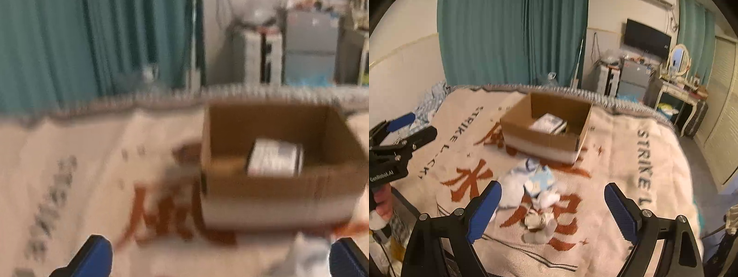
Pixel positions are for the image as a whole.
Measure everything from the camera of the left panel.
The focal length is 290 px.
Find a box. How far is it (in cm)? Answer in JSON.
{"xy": [281, 164], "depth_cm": 41.6}
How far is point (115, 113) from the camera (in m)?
0.65
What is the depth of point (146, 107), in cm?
66.0
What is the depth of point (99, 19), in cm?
191.1
